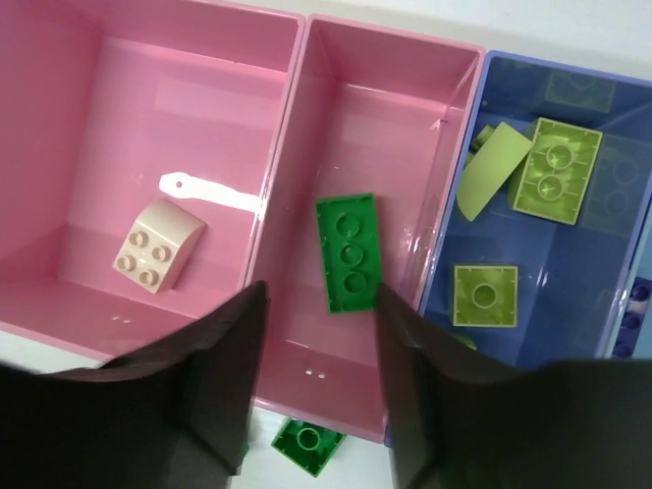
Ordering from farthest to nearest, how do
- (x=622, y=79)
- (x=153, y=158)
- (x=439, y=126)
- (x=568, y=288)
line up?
(x=153, y=158), (x=439, y=126), (x=568, y=288), (x=622, y=79)

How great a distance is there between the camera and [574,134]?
0.196 meters

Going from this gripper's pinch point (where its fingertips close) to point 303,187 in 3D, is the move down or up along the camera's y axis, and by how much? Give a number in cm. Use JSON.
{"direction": "up", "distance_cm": 4.8}

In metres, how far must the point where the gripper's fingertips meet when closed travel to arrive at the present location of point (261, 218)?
0.044

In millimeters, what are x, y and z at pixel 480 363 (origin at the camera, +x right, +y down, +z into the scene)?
(28, 23, 75)

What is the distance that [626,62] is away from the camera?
216mm

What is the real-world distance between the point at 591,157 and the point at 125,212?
26.5 centimetres

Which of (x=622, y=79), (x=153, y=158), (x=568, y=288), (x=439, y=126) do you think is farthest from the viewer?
(x=153, y=158)

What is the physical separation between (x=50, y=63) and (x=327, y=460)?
26.8 cm

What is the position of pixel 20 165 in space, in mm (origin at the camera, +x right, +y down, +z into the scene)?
(-170, -41, 214)

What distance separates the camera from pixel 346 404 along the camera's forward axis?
18.0 centimetres

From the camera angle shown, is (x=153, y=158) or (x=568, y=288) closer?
(x=568, y=288)

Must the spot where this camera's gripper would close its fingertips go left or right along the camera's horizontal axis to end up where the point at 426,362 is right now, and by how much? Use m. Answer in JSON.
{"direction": "right", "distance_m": 0.023}

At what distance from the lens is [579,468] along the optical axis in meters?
0.031

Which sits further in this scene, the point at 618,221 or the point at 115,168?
the point at 115,168

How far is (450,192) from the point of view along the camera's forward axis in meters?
0.160

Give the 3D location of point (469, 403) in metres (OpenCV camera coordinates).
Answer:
(0.016, 0.019, 0.047)

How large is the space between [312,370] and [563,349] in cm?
12.2

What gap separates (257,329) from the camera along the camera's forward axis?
5.16 inches

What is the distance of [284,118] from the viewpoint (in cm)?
16.7

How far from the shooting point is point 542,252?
221 mm

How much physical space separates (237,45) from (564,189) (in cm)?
18.4

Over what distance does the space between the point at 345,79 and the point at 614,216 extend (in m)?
0.149

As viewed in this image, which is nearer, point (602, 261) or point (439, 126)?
point (602, 261)

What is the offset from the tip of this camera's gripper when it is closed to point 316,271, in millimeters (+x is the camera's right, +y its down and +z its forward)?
(-5, -1, 87)

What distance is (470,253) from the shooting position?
225 mm

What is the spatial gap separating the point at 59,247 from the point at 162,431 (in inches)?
9.62
